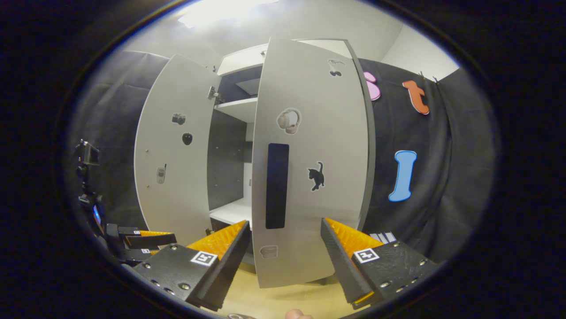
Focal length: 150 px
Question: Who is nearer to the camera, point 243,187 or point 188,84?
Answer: point 188,84

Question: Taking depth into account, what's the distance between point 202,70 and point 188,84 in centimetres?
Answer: 10.2 cm

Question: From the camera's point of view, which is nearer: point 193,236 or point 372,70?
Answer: point 193,236

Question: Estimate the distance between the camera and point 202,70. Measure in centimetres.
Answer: 34.6 cm

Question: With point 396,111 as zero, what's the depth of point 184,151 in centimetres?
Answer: -17.4 cm

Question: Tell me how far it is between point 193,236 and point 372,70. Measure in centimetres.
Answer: 133.0 cm

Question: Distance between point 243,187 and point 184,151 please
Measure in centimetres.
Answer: 41.7 cm

